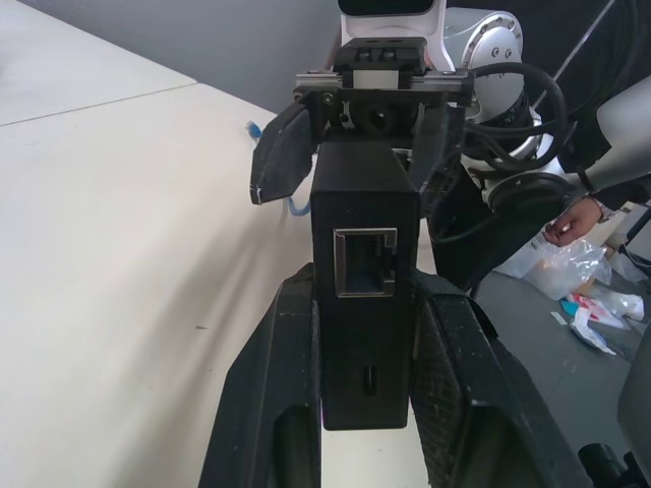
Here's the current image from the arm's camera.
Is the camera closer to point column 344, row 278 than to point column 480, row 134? Yes.
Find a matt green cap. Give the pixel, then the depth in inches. I can't spot any matt green cap.
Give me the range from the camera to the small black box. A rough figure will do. 3 inches.
